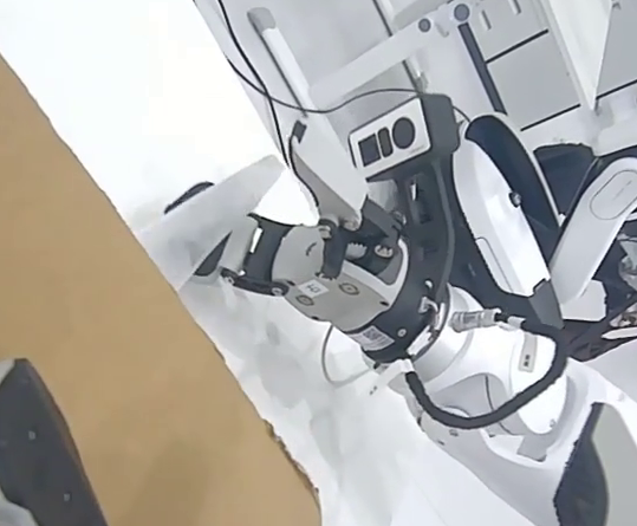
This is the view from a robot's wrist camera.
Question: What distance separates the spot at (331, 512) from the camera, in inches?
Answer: 16.7 inches

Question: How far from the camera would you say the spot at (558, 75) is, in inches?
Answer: 110.2 inches

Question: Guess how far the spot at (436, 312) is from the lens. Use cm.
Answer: 34.1 centimeters

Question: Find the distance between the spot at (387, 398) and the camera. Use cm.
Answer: 52.4 centimeters

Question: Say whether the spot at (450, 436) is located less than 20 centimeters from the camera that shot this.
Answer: No

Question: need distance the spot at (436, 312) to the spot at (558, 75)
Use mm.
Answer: 2808 millimeters

